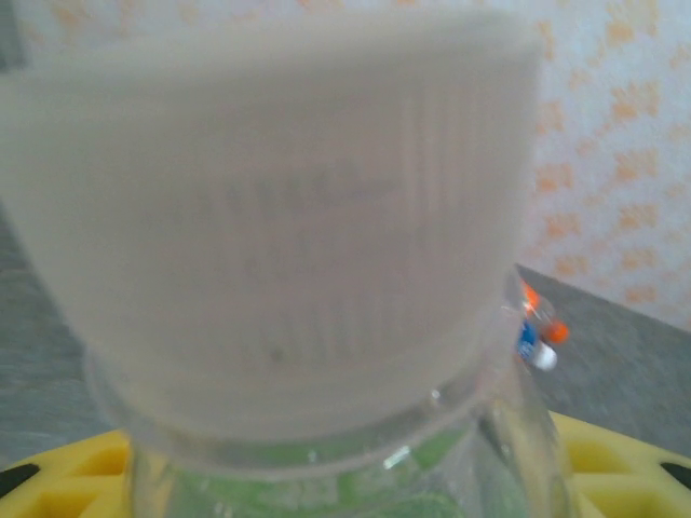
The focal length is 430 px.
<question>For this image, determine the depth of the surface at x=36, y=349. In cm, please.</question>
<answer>about 37.9 cm</answer>
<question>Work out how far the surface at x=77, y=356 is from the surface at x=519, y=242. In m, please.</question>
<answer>about 0.604 m</answer>
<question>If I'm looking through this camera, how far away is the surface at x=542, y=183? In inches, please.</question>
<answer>about 22.8 in</answer>
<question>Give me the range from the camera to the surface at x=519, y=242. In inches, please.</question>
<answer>about 26.2 in</answer>
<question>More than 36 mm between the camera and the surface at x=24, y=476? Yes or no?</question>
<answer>yes</answer>
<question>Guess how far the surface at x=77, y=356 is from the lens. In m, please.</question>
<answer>about 0.388 m</answer>
